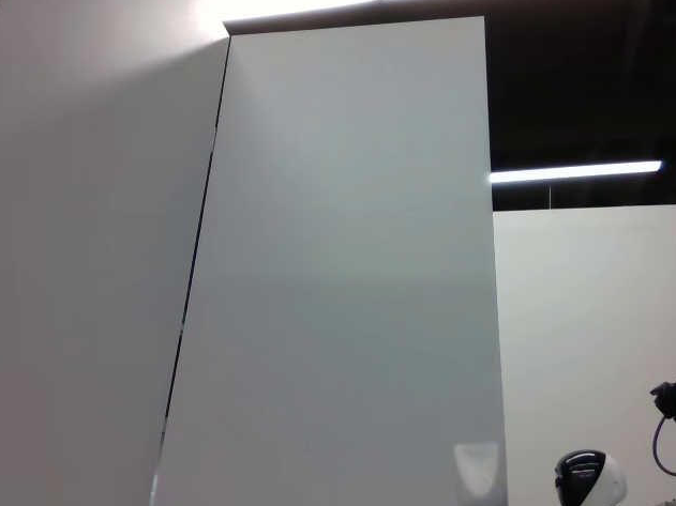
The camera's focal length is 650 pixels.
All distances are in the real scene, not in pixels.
What is the distance between the point at column 69, row 123 and the point at column 388, row 97, measured point to point?
roughly 46.6 cm
Which is nearer in depth, the point at column 388, row 97 or the point at column 328, row 309?
the point at column 328, row 309
Estimate the distance from the camera to the point at column 69, row 123.
roughly 64.5 cm
Verify: the point at column 551, row 379 has smaller depth from the camera than the point at column 274, row 327. Reply YES or NO.
NO
Let me know the depth of the point at column 514, row 399.
roughly 288.1 cm
What's the camera's distance to the point at column 472, row 153?
roughly 88.4 cm
So how far is the point at column 328, row 309 from the point at column 472, row 153?
roughly 29.1 cm
